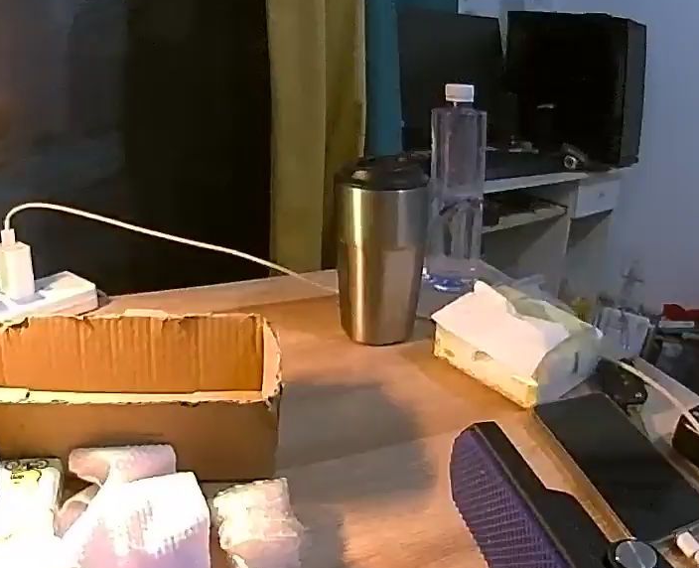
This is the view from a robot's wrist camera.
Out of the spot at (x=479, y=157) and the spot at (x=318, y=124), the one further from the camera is the spot at (x=318, y=124).
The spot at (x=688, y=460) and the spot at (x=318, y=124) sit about 34.2 inches from each other.
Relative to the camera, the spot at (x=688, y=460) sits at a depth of 15.6 inches.
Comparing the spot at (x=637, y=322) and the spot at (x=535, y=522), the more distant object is the spot at (x=637, y=322).
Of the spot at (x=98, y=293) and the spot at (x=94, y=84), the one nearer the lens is the spot at (x=98, y=293).
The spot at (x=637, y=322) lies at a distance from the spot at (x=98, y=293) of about 74.0 inches.
